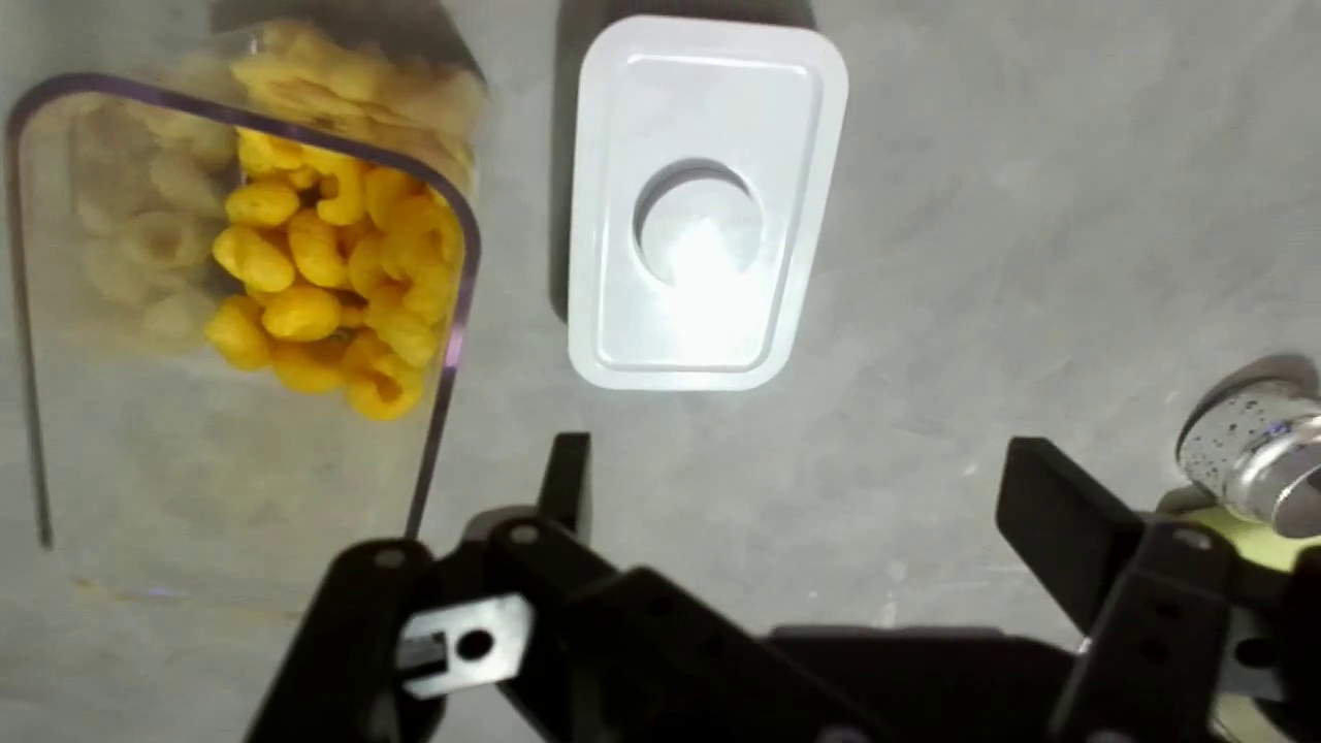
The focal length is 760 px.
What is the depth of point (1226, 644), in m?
0.087
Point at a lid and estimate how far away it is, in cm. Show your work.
Position in the image: (713, 96)
Opposite edges: (573, 198), (821, 215)
Size in pixels = sqrt((821 - 573)^2 + (215 - 198)^2) = 249 px
Real size: about 11.5 cm
Distance = focal length * real size / size in pixels = 760 * 11.5 / 249 = 35.1 cm
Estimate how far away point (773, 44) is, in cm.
30.5
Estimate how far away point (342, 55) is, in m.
0.271
